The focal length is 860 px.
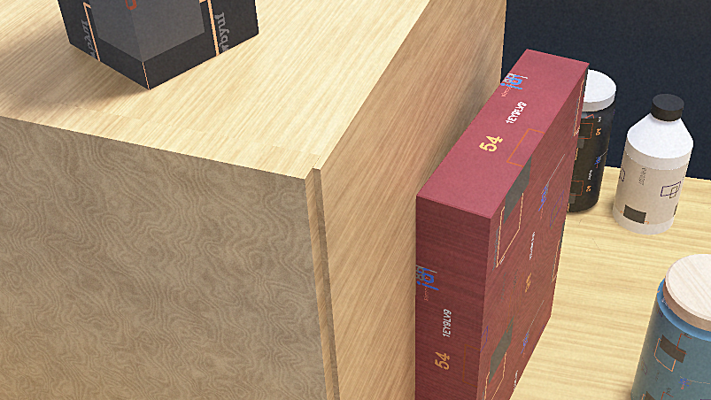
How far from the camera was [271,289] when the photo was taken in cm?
42.0

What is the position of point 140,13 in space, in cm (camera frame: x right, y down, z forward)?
(-9.9, -8.6, 39.9)

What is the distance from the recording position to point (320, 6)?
1.585 feet

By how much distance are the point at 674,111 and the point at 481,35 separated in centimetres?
29.7

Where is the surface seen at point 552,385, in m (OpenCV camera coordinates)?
(0.178, 0.167, 0.777)

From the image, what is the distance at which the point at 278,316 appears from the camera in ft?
1.41

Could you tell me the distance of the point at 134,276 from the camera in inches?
17.88

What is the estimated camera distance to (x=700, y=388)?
67.5 cm

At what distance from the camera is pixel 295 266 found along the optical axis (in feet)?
1.32

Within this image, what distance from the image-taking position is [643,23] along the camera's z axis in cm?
119.3

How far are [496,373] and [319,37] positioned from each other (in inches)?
13.35

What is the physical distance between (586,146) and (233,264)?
56.4cm

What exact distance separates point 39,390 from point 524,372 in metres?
0.42

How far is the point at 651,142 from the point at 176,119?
593mm

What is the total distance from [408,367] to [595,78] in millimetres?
411

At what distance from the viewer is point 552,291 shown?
2.653 feet

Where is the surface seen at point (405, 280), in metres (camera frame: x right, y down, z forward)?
(0.032, 0.053, 0.565)

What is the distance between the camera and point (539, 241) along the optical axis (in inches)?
26.82
